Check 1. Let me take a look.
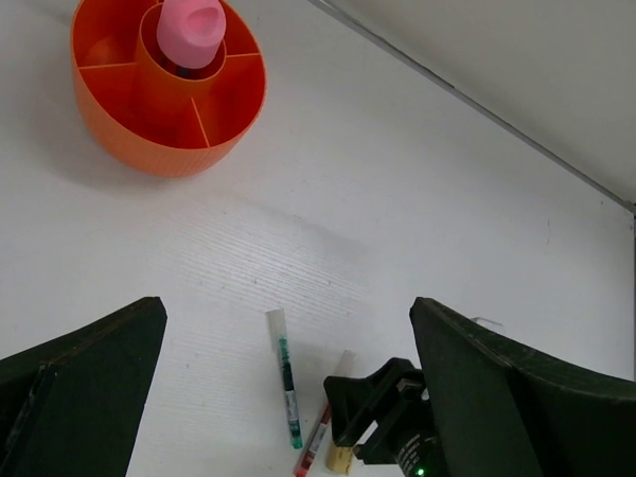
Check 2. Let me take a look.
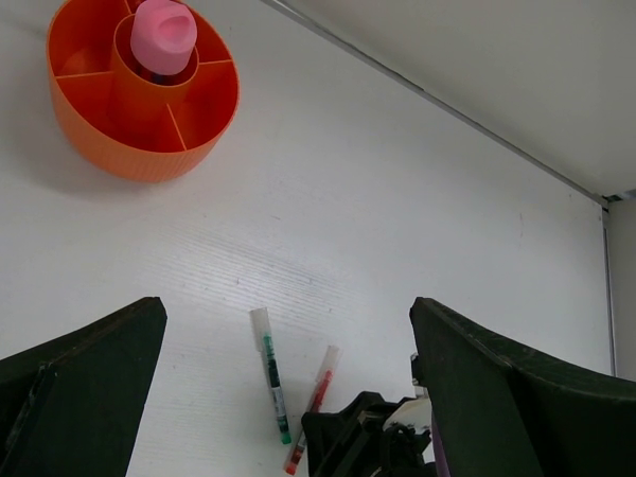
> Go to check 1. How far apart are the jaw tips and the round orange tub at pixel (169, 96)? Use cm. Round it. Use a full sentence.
The gap from the gripper tips to the round orange tub at pixel (169, 96) is around 24cm.
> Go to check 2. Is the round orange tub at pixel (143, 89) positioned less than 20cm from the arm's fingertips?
Nope.
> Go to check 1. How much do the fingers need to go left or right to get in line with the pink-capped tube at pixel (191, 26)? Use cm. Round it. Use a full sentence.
Taken left-right from the claw, the pink-capped tube at pixel (191, 26) is located 7cm left.
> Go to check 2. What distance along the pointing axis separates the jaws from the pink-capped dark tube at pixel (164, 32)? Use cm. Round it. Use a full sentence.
The pink-capped dark tube at pixel (164, 32) lies ahead of the gripper tips, along the gripper axis, by 21cm.
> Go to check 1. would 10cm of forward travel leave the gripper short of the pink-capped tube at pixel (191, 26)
Yep.
